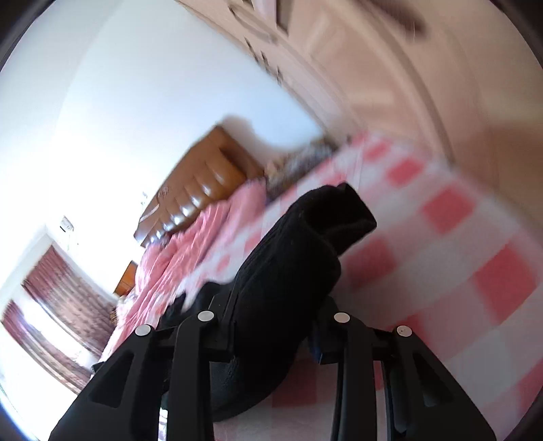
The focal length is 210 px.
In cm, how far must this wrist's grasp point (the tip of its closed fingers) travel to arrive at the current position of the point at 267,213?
42.4

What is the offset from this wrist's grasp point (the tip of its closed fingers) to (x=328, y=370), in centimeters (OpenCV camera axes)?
(5.3, 10.3, 3.2)

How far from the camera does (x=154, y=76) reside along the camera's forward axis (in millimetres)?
1370

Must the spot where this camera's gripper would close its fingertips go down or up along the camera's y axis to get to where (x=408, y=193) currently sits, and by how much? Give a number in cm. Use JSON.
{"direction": "up", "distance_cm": 7.7}

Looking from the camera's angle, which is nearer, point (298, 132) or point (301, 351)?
point (301, 351)

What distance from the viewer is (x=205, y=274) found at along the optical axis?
582 millimetres

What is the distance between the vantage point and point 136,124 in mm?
1626

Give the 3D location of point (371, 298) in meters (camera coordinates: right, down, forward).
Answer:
(0.100, 0.074, 0.186)

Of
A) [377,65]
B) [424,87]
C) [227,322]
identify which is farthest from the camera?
[377,65]

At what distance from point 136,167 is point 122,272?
1.978 metres

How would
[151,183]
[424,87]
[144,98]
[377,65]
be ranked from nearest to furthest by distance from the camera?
[424,87] < [377,65] < [144,98] < [151,183]

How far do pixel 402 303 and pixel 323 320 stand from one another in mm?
131

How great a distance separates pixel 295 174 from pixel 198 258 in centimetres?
86.0

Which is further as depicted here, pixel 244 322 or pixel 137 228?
pixel 137 228

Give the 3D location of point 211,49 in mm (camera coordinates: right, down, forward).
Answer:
(-520, -1502, 1264)

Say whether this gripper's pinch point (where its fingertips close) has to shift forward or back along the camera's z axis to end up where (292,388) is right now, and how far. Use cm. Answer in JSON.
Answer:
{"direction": "forward", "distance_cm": 3.9}

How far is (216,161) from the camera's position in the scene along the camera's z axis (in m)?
1.691

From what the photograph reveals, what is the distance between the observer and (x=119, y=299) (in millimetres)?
3087

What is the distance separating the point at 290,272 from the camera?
84 millimetres

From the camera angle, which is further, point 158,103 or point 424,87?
point 158,103

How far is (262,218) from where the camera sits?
1.819ft

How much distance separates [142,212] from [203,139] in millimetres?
1247

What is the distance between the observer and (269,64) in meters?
0.953

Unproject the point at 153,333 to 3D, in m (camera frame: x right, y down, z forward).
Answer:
(-0.045, 0.041, 0.062)

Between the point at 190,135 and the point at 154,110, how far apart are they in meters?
0.489

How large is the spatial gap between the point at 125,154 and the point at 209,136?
1084 millimetres

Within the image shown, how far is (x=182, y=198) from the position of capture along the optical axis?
1898mm
